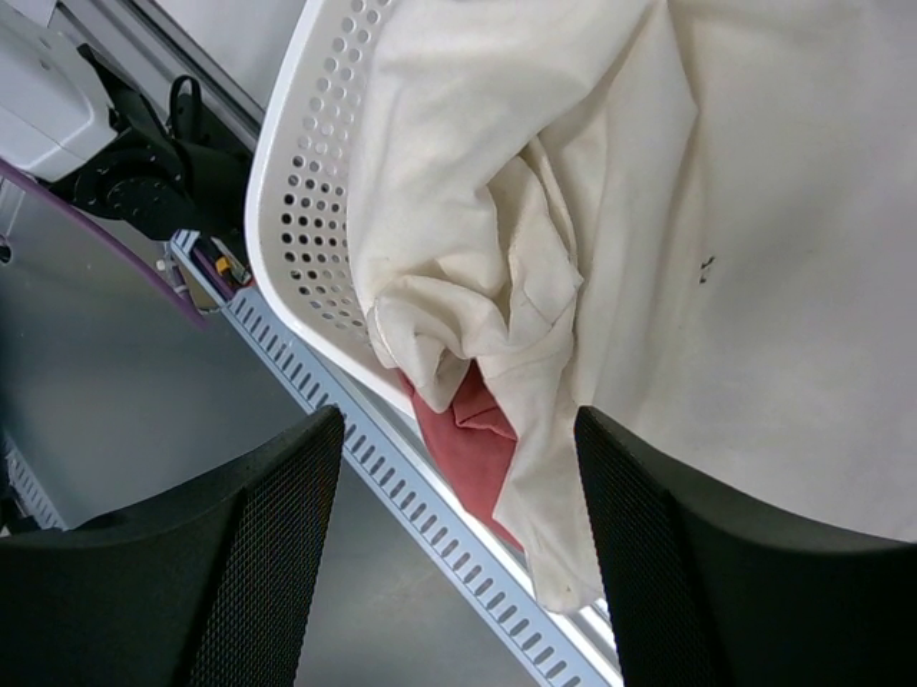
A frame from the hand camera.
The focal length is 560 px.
In the photo, the white basket located at (308, 186) appears, relative to the cream cloth located at (715, 215), more to the left.
the cream cloth located at (715, 215) is the destination; in depth from the camera, the white basket located at (308, 186) goes closer
